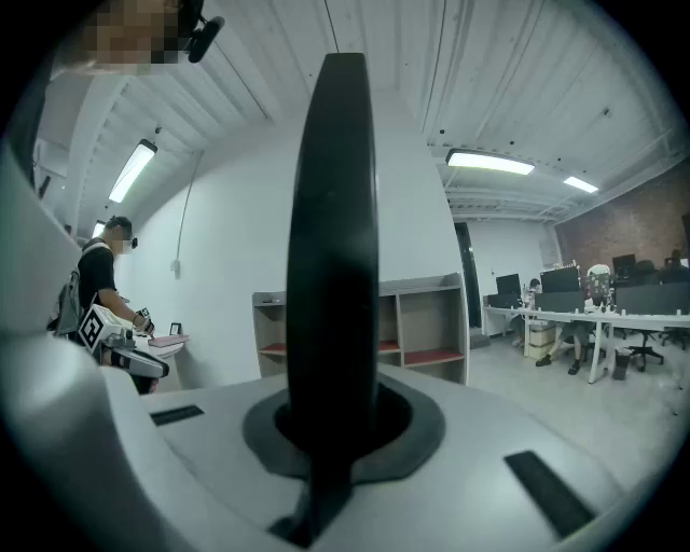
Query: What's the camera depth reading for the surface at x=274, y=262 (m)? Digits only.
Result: 0.808
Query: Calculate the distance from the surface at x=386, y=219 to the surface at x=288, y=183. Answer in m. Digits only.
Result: 0.615
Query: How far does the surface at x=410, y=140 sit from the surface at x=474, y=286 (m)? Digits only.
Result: 3.314
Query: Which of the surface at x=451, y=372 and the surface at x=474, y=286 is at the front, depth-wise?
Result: surface at x=451, y=372
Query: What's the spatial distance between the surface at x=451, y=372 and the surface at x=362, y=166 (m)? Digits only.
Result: 0.876
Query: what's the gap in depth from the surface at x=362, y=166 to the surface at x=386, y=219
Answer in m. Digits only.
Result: 0.693
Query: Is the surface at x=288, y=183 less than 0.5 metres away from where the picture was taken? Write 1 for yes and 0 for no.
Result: 0
